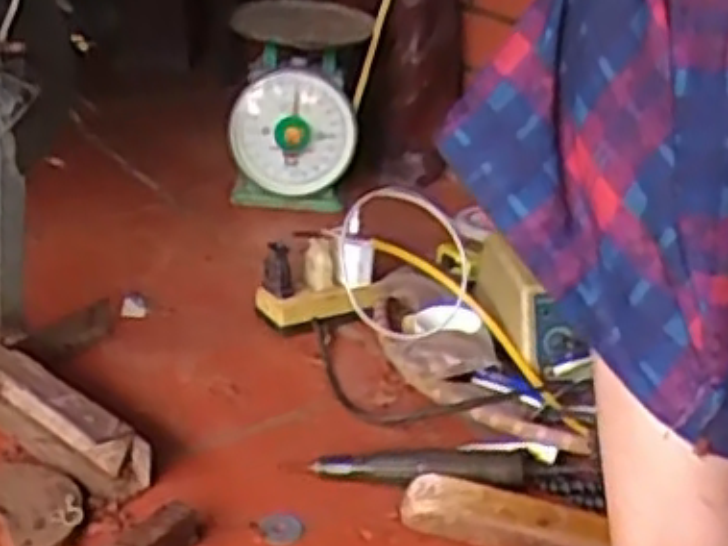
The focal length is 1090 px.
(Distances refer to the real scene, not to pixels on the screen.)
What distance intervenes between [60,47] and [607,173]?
475 mm

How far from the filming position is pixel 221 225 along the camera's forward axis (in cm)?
113.7

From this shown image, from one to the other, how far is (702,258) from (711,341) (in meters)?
0.042

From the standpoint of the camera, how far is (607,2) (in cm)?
51.6

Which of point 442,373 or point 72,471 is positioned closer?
point 72,471

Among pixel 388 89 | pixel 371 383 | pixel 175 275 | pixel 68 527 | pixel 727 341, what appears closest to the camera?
pixel 727 341

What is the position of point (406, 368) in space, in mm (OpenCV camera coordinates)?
(32, 73, 840)

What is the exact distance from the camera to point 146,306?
961mm

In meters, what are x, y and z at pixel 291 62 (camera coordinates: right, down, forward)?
(-0.077, -0.222, 1.143)

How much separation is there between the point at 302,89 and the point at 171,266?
0.275 metres

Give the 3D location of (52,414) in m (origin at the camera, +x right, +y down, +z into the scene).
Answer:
(-0.223, 0.101, 0.769)

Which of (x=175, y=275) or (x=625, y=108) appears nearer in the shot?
(x=625, y=108)

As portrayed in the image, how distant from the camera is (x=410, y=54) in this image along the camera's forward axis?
1.144m

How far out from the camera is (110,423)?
0.729 metres

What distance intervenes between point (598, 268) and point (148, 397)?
41.5 cm

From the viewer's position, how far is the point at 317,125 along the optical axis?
3.816 ft

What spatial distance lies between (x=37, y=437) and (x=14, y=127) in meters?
0.221

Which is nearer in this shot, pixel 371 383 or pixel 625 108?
pixel 625 108

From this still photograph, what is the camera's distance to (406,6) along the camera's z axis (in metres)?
1.110

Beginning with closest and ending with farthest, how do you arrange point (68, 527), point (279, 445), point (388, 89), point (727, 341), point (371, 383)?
point (727, 341), point (68, 527), point (279, 445), point (371, 383), point (388, 89)

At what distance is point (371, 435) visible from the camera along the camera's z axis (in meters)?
0.796

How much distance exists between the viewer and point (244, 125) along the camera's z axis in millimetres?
1173
